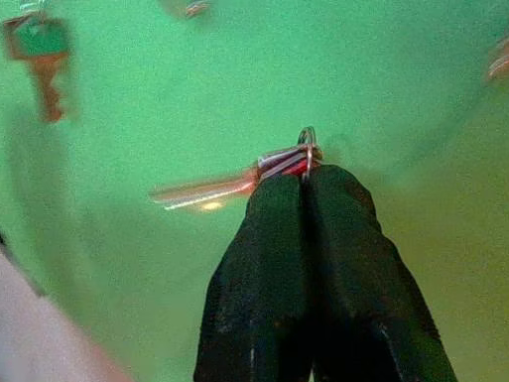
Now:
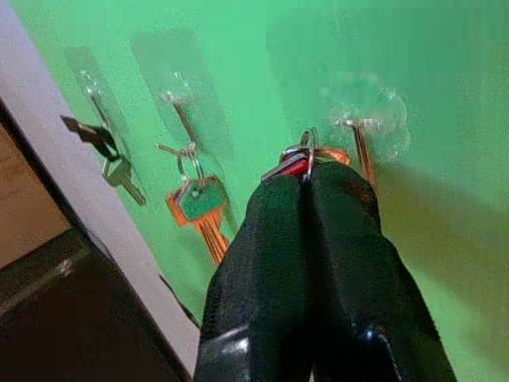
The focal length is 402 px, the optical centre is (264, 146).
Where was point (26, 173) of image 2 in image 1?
out of view
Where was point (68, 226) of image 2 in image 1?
out of view
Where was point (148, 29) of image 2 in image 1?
out of view
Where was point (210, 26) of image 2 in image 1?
out of view
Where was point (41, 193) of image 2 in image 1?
out of view
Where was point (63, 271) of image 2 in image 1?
out of view
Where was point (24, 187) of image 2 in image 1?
out of view
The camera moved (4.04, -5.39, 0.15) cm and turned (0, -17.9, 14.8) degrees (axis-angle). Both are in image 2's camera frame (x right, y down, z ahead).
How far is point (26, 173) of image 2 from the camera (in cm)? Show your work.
Match in image 1: out of view, so can't triangulate
Depth by eye ≈ 71.7 cm
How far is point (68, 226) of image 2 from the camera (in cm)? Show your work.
Match in image 1: out of view, so can't triangulate
Depth by eye ≈ 77.4 cm
